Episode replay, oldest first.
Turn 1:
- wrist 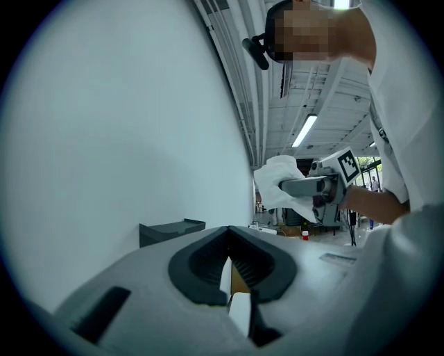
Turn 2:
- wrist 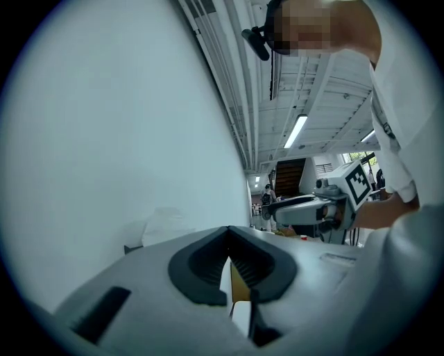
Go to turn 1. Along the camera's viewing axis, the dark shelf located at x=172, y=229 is 219 mm out.
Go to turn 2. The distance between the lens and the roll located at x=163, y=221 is 256 mm.
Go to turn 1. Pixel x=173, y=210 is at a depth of 306 mm.
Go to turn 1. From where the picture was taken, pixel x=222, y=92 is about 911 mm away.
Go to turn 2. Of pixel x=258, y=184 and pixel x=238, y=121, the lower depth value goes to pixel x=238, y=121.
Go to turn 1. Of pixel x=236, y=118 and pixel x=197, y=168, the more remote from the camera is pixel x=236, y=118.
